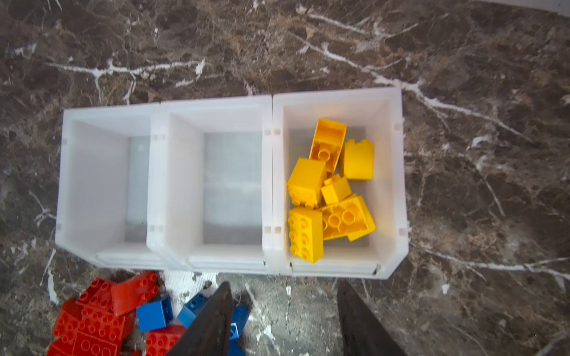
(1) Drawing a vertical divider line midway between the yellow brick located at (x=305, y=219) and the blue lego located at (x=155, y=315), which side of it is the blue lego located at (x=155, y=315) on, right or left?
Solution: Left.
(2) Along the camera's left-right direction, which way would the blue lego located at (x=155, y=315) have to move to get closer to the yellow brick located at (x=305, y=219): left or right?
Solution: Right.
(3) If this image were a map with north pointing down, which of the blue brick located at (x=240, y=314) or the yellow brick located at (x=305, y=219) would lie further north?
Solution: The blue brick.
